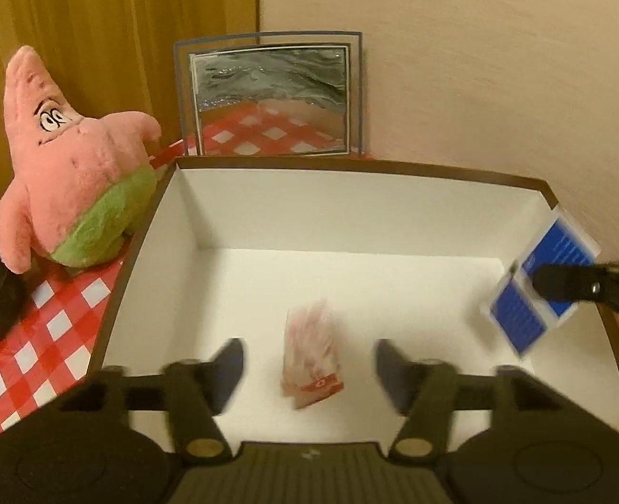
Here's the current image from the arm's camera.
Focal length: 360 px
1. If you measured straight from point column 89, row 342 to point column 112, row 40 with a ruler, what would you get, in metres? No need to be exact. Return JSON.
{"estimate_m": 0.35}
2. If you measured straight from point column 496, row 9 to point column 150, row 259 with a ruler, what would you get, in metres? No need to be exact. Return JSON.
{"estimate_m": 0.39}
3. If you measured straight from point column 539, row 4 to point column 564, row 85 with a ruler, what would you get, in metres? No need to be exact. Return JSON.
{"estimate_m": 0.09}
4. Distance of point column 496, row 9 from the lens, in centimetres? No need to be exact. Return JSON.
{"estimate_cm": 26}
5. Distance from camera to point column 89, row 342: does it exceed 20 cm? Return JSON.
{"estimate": true}
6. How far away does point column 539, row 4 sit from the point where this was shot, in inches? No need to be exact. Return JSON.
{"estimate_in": 9}
